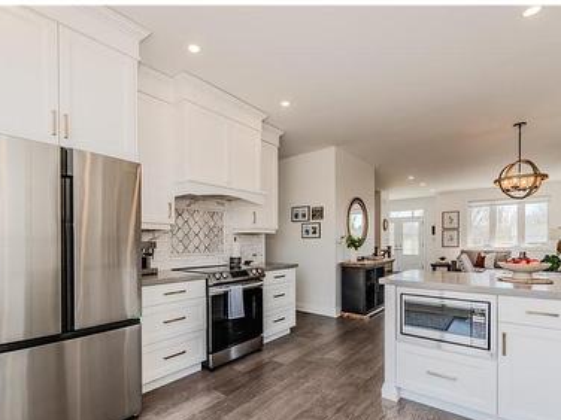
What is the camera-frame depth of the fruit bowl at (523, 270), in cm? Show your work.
Edges: (499, 265), (548, 264)
Real size across the view ≈ 34.3 cm
Size in the image = √((548 − 499)² + (265 − 264)²) = 49 px
Focal length ≈ 320 px
Distance from the camera = focal length × real size / size in the image = 320 × 34.3 / 49 = 224.0 cm
